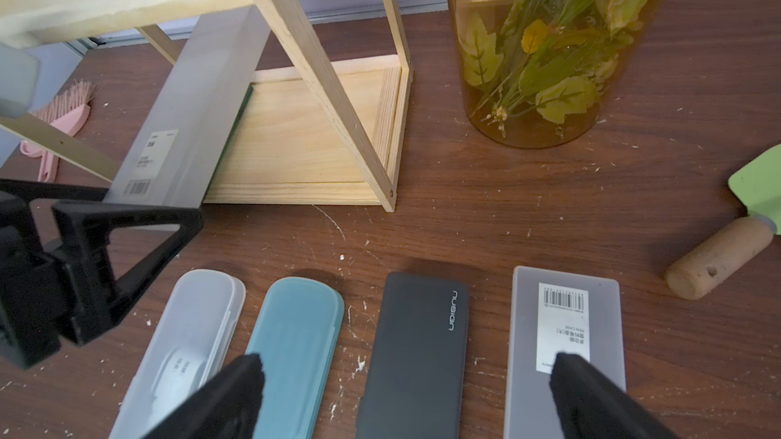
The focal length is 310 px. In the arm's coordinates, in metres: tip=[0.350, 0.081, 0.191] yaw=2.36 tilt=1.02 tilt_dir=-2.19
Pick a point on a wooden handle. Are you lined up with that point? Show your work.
Wooden handle: pixel (726, 250)
Where the gripper would land if it went straight down: (445, 386)
Offset right in the picture ≈ 0.197 m
Offset up in the picture ≈ 0.076 m
Picture right, in the arm's axes = (cos(yaw), sin(yaw)) = (cos(2.36), sin(2.36)) = (-0.710, 0.704)
Picture up, in the arm's axes = (-sin(yaw), cos(yaw)) = (-0.704, -0.710)
Move = offset right · picture right + offset up · picture up = 0.197 · (-0.710, 0.704) + 0.076 · (-0.704, -0.710) = (-0.193, 0.085) m
Goal = tip + move = (0.350, 0.081) + (-0.193, 0.085) = (0.157, 0.166) m
Length of the move = √((-0.193)² + 0.085²) = 0.211 m
Lined up (within 0.02 m)? 0.211 ≥ 0.02, so no
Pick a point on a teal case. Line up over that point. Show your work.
Teal case: pixel (301, 315)
Where the gripper would land if it went straight down: (445, 386)
Offset right in the picture ≈ -0.126 m
Offset up in the picture ≈ 0.051 m
Picture right, in the arm's axes = (cos(yaw), sin(yaw)) = (cos(2.36), sin(2.36)) = (-0.710, 0.704)
Picture up, in the arm's axes = (-sin(yaw), cos(yaw)) = (-0.704, -0.710)
Move = offset right · picture right + offset up · picture up = -0.126 · (-0.710, 0.704) + 0.051 · (-0.704, -0.710) = (0.054, -0.125) m
Goal = tip + move = (0.350, 0.081) + (0.054, -0.125) = (0.404, -0.044) m
Length of the move = √(0.054² + (-0.125)²) = 0.136 m
Lined up already (within 0.02 m)? 0.136 ≥ 0.02, so no
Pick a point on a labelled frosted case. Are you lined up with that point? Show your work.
Labelled frosted case: pixel (186, 352)
Where the gripper would land if it went straight down: (445, 386)
Offset right in the picture ≈ -0.242 m
Offset up in the picture ≈ 0.025 m
Picture right, in the arm's axes = (cos(yaw), sin(yaw)) = (cos(2.36), sin(2.36)) = (-0.710, 0.704)
Picture up, in the arm's axes = (-sin(yaw), cos(yaw)) = (-0.704, -0.710)
Move = offset right · picture right + offset up · picture up = -0.242 · (-0.710, 0.704) + 0.025 · (-0.704, -0.710) = (0.154, -0.188) m
Goal = tip + move = (0.350, 0.081) + (0.154, -0.188) = (0.504, -0.107) m
Length of the move = √(0.154² + (-0.188)²) = 0.243 m
Lined up (within 0.02 m)? 0.243 ≥ 0.02, so no
